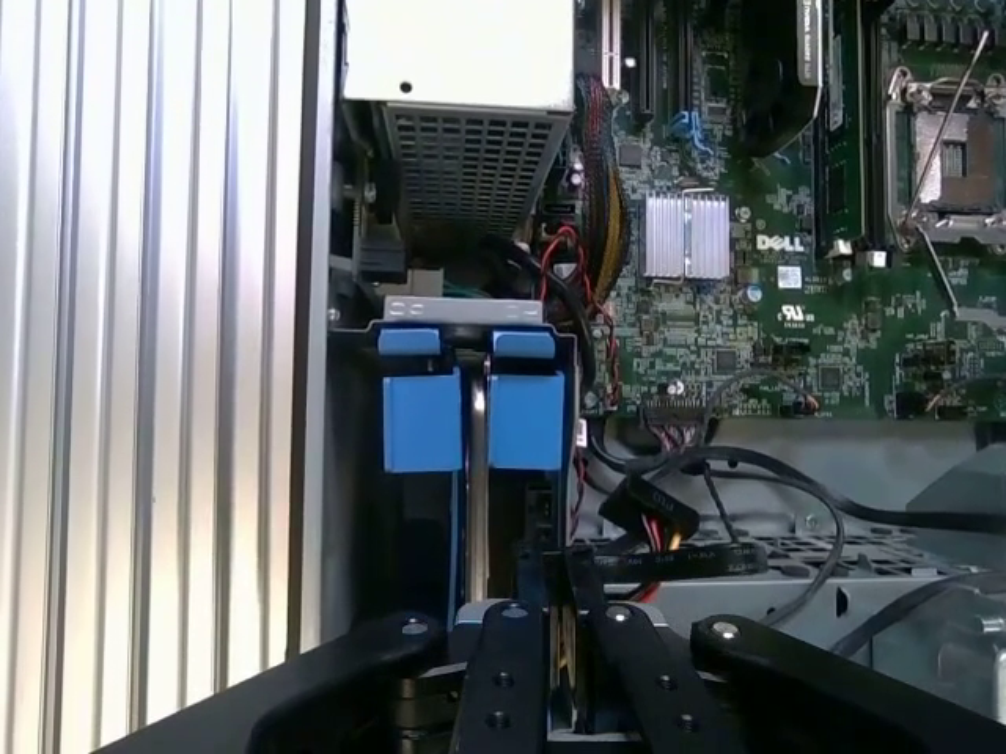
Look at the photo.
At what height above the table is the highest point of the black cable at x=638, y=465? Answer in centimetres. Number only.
2.0
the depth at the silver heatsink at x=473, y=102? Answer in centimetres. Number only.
16.7
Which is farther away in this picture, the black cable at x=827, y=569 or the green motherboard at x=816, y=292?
green motherboard
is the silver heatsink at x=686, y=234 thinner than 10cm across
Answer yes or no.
yes
